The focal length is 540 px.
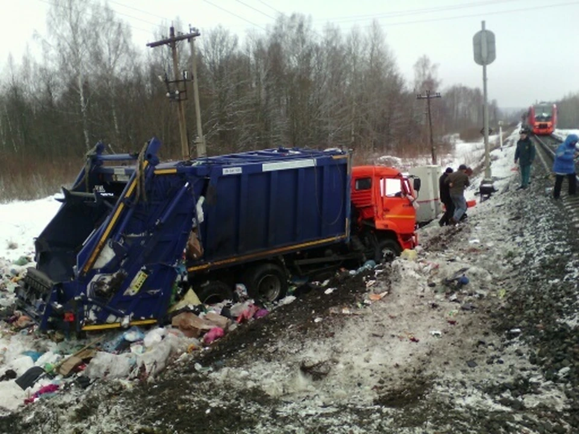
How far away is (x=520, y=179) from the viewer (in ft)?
54.7

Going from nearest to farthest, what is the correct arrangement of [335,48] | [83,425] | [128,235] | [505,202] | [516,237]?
1. [83,425]
2. [128,235]
3. [516,237]
4. [505,202]
5. [335,48]

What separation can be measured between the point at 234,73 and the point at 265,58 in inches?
216

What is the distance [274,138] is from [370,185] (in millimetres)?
30915

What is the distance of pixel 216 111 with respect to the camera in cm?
3759

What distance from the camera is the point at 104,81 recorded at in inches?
1439

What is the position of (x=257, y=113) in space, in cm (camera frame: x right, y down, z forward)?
(-235, -769, 4012)

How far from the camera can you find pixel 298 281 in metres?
9.15

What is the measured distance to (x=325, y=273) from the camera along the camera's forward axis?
372 inches

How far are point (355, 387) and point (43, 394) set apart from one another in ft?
9.74

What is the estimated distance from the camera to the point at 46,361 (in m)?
5.95

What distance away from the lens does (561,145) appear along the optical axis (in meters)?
12.1

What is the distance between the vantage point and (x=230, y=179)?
7.44 metres

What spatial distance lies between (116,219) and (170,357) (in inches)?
67.5

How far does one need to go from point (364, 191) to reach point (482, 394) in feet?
19.7

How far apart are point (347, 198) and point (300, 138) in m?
32.6

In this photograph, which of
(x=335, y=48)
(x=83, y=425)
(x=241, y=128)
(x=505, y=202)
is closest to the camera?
(x=83, y=425)

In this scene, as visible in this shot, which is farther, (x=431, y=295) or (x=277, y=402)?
(x=431, y=295)

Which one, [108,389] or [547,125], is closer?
[108,389]

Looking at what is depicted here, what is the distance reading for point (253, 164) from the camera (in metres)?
7.65

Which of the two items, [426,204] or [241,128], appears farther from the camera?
[241,128]

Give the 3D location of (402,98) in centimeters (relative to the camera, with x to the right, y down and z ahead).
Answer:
(1263, -1324, 6028)

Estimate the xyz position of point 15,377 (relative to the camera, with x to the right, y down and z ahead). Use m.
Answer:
(-2.86, 1.67, 5.64)
